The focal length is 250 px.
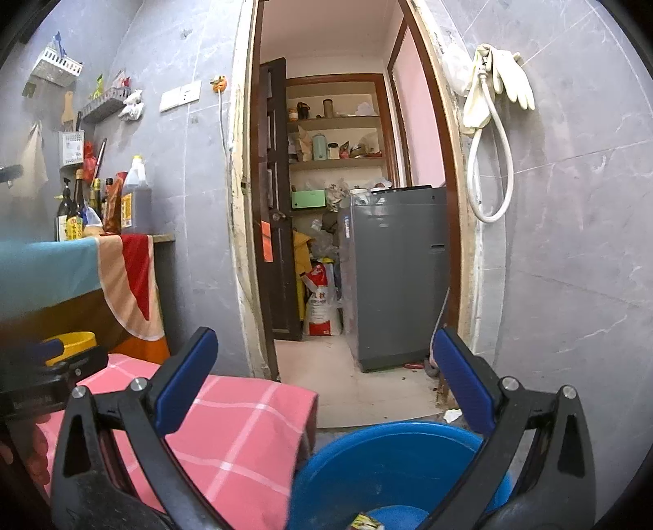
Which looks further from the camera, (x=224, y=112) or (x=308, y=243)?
(x=308, y=243)

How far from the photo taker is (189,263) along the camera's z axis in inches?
27.51

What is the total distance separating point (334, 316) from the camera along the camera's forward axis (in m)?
1.617

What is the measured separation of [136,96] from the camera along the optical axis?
1.986 feet

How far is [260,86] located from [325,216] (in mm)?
1044

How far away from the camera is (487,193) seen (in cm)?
63.1

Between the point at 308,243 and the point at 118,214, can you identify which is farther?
the point at 308,243

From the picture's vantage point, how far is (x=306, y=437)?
277 millimetres

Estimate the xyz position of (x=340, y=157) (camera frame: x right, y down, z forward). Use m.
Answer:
(0.148, -0.806, 1.867)

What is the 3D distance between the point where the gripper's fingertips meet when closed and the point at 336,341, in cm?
146.2

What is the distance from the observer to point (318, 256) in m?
1.712

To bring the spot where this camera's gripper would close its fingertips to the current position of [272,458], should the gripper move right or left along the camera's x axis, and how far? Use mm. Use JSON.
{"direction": "left", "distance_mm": 50}

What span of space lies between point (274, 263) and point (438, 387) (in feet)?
3.724

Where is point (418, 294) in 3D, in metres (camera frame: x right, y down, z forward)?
(0.433, 0.162, 1.062)

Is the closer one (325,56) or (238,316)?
(238,316)

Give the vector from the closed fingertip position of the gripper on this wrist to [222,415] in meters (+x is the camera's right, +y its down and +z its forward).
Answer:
(-0.123, 0.155, 0.115)

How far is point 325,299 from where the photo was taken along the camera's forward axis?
1.600 metres

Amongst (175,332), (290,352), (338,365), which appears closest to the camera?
(175,332)

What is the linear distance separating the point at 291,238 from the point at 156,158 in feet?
3.155

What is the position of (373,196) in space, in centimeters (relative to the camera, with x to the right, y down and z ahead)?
(21.3, -26.1, 101.4)

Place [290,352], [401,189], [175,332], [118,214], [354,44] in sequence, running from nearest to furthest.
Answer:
[118,214], [175,332], [401,189], [290,352], [354,44]

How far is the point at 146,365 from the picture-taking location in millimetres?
345

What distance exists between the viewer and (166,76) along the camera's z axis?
2.034 ft

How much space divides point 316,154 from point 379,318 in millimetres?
1386

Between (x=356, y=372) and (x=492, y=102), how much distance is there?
1.227m

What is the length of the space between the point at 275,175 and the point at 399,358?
1.249m

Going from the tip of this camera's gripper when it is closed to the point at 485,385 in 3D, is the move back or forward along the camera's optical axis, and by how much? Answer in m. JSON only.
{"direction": "back", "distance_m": 0.067}
